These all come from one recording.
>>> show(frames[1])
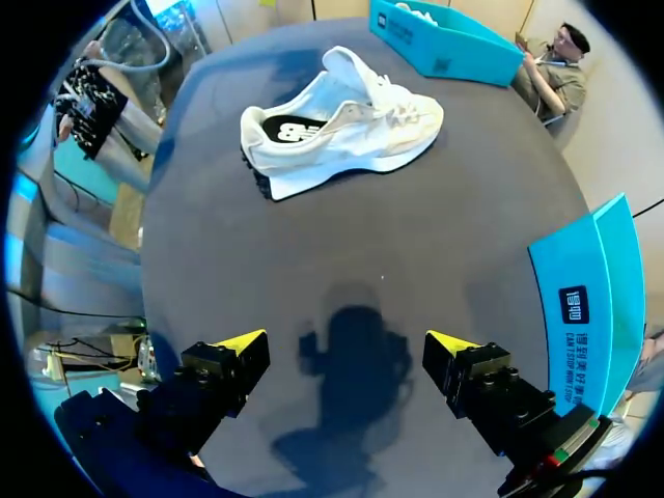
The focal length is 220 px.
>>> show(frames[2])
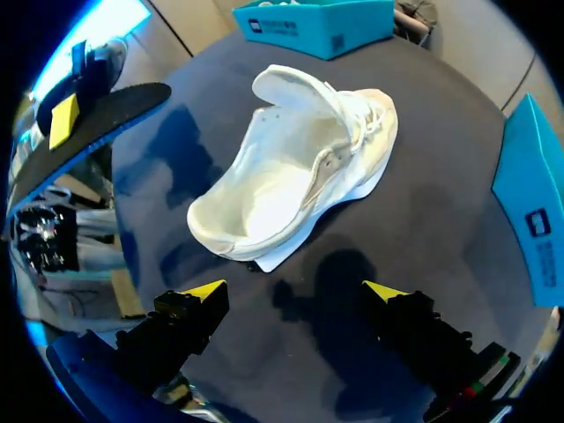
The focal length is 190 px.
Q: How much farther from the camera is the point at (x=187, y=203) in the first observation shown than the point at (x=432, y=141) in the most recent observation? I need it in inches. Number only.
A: 2.8
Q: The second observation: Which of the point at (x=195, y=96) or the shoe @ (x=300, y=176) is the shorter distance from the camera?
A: shoe @ (x=300, y=176)
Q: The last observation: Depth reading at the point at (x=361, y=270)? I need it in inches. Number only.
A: 8.1
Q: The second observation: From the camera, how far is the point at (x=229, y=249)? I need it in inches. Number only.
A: 5.4
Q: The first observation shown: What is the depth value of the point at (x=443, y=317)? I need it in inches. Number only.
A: 9.6
